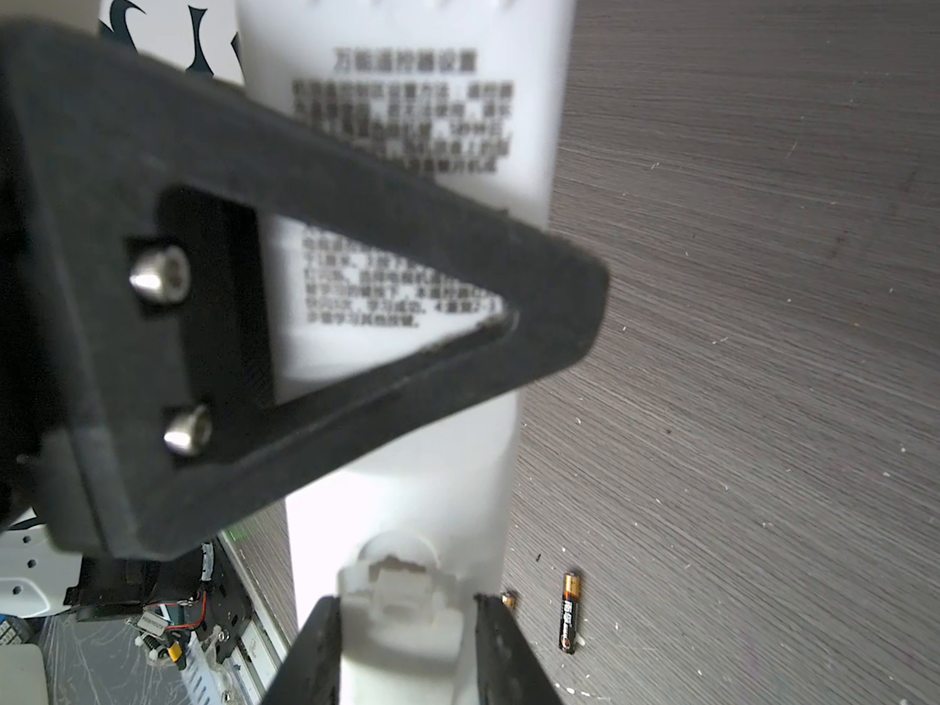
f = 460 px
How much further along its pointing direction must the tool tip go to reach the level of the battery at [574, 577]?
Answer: 14.6 cm
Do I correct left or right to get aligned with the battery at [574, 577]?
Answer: Right
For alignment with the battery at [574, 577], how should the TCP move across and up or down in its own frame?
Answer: Right by 10.7 cm / down by 17.2 cm
